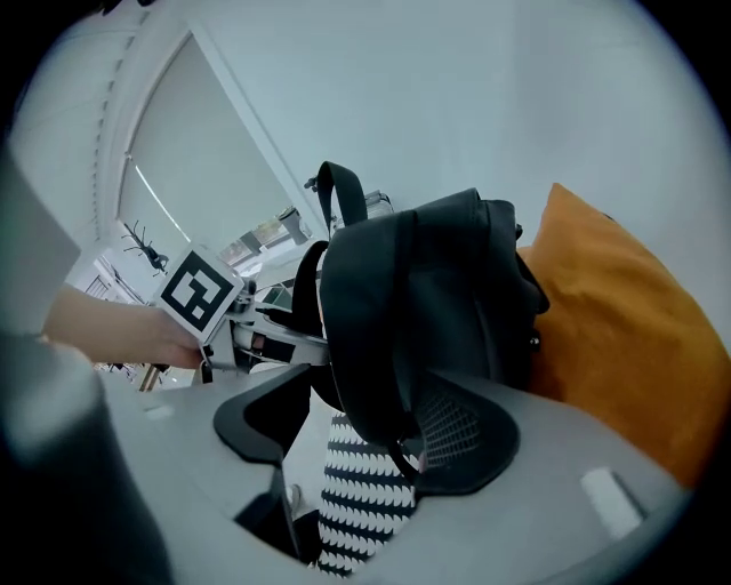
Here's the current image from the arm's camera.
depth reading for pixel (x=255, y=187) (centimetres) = 119
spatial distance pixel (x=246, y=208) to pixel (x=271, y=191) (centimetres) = 35
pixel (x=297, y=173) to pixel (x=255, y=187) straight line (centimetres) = 53
